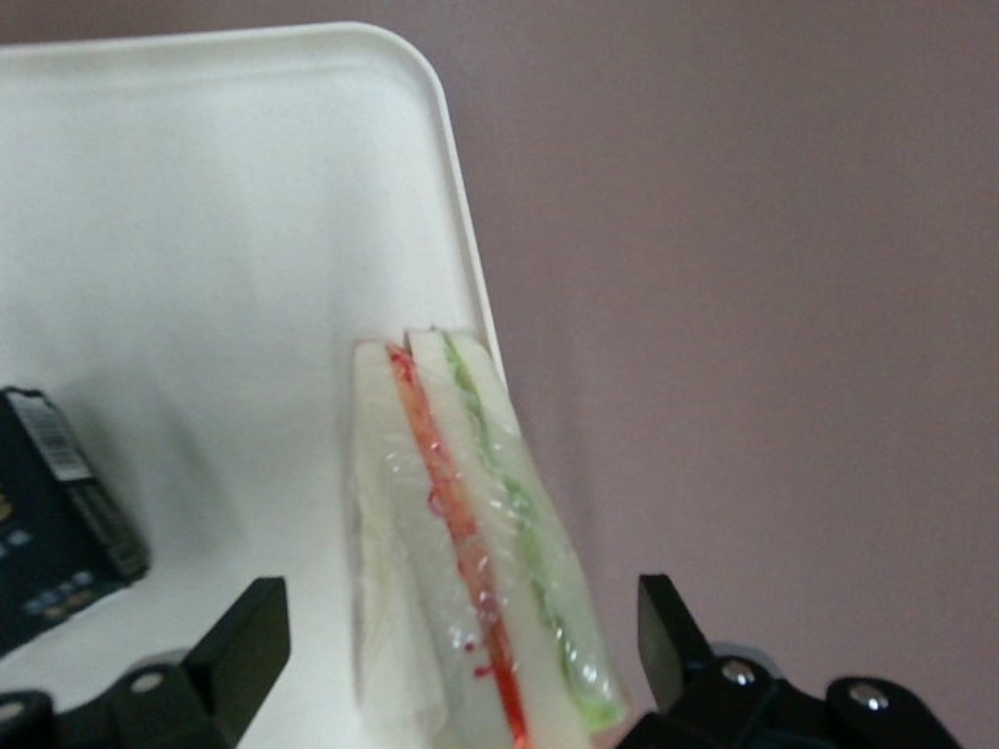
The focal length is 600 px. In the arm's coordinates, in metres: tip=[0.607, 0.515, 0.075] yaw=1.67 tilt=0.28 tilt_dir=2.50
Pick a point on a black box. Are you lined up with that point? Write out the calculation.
Black box: at (71, 550)
Where the gripper would land: (464, 572)
Offset right in the picture ≈ -0.115 m
Offset up in the picture ≈ 0.005 m
Picture right, in the arm's axes = (cos(yaw), sin(yaw)) = (cos(1.67), sin(1.67)) = (-0.099, 0.995)
Picture up, in the arm's axes = (-sin(yaw), cos(yaw)) = (-0.995, -0.099)
Move = offset right * picture right + offset up * picture up = -0.115 * (-0.099, 0.995) + 0.005 * (-0.995, -0.099) = (0.006, -0.115) m
Target = tip + move = (0.607, 0.515) + (0.006, -0.115) = (0.613, 0.400) m
Length of the move = sqrt(0.006^2 + (-0.115)^2) = 0.115 m
Lined up (within 0.02 m)? 0.115 >= 0.02, so no
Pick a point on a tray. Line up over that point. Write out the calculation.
Tray: at (234, 203)
Where the gripper would land: (464, 572)
Offset right in the picture ≈ -0.078 m
Offset up in the picture ≈ 0.125 m
Picture right, in the arm's axes = (cos(yaw), sin(yaw)) = (cos(1.67), sin(1.67)) = (-0.099, 0.995)
Picture up, in the arm's axes = (-sin(yaw), cos(yaw)) = (-0.995, -0.099)
Move = offset right * picture right + offset up * picture up = -0.078 * (-0.099, 0.995) + 0.125 * (-0.995, -0.099) = (-0.117, -0.090) m
Target = tip + move = (0.607, 0.515) + (-0.117, -0.090) = (0.490, 0.425) m
Length of the move = sqrt((-0.117)^2 + (-0.090)^2) = 0.148 m
Already lined up (within 0.02 m)? 0.148 >= 0.02, so no
